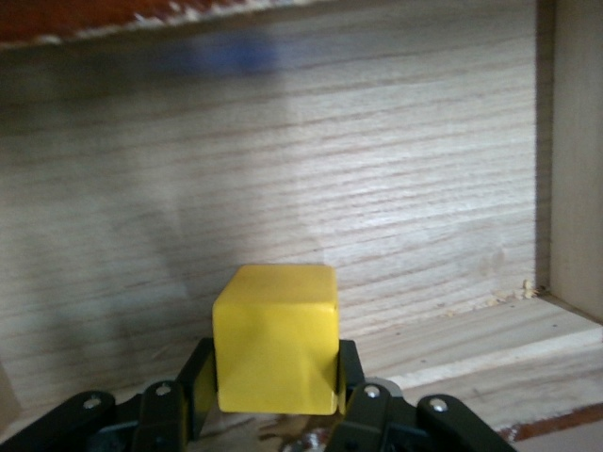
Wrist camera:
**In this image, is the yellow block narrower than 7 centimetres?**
Yes

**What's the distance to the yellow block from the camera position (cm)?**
14 centimetres

